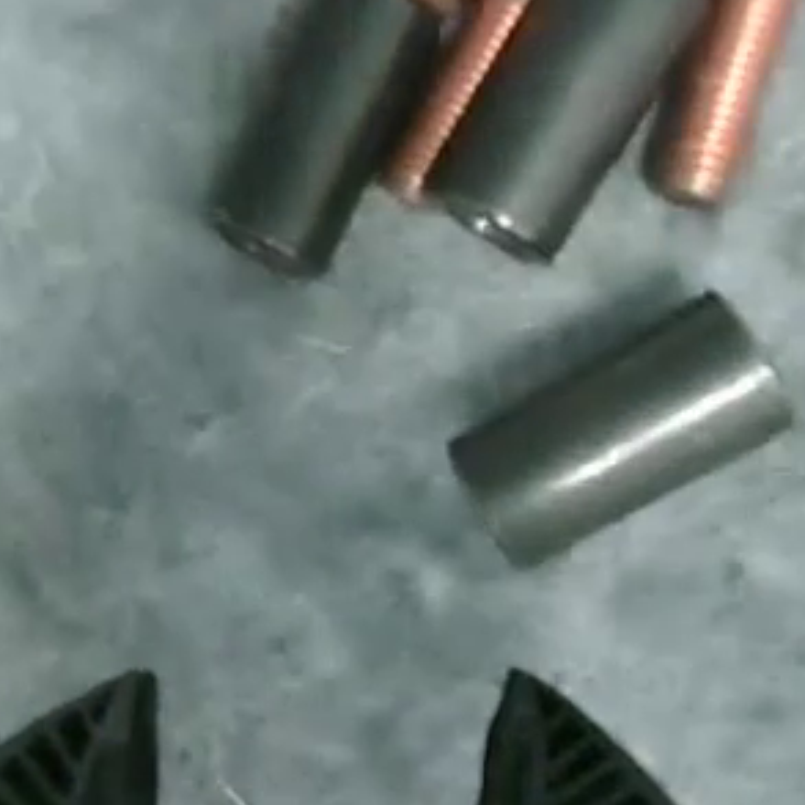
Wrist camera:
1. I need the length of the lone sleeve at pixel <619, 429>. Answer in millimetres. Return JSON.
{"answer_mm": 34}
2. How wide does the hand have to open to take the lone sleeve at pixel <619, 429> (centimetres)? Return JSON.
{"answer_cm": 1.8}
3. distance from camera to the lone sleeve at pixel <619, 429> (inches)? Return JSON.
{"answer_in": 5.4}
